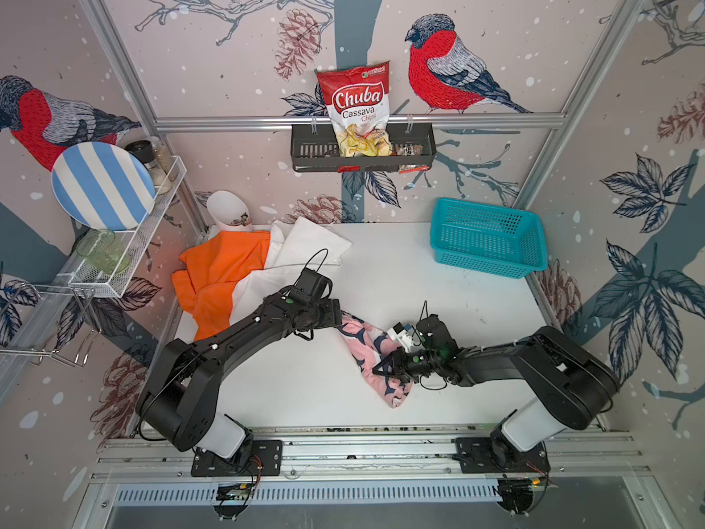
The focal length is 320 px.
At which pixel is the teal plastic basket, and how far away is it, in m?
(505, 243), 1.174 m
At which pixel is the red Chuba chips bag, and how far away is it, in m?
(358, 112), 0.829 m
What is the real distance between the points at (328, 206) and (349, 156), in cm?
36.7
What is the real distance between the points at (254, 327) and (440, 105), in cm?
82.0
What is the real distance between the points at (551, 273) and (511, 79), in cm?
60.9
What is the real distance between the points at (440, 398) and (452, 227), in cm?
62.8
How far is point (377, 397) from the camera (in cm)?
83.8
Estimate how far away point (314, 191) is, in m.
1.186
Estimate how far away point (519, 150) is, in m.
1.078
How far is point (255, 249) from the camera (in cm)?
109.5
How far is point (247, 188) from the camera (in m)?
1.154
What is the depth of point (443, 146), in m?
1.057
